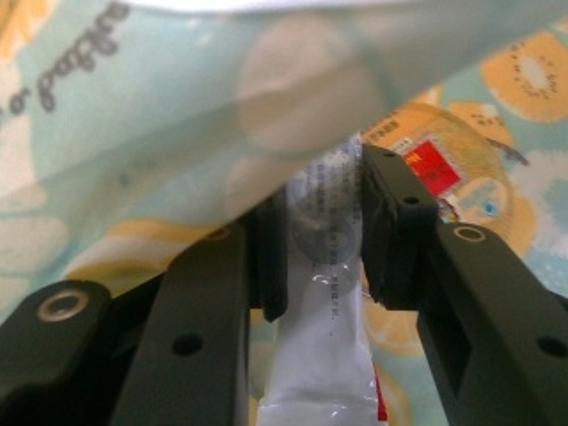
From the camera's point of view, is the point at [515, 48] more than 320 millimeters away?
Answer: No
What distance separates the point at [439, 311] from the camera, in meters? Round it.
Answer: 0.07 meters
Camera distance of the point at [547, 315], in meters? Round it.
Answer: 0.05 meters
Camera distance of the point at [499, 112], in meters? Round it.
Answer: 0.16 meters
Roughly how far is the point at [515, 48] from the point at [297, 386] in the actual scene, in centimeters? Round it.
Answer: 17 centimeters
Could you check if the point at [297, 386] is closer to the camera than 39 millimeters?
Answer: No
